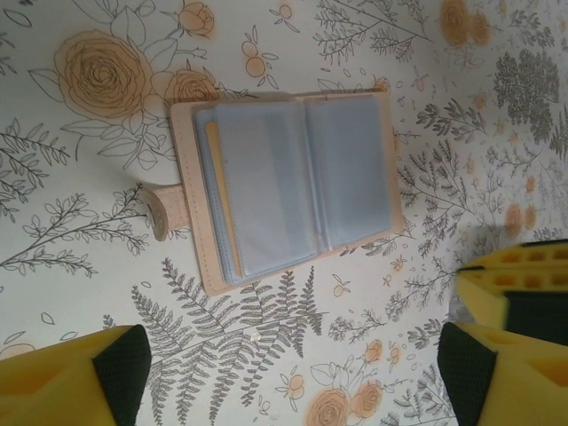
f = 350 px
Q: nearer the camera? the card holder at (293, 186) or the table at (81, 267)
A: The table
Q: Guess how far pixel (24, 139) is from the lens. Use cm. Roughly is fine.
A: 14 cm
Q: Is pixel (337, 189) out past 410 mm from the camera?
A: No
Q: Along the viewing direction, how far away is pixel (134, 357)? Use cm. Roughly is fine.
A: 9 cm
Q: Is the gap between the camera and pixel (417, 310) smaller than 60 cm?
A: Yes
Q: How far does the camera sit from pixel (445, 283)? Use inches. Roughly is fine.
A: 12 in
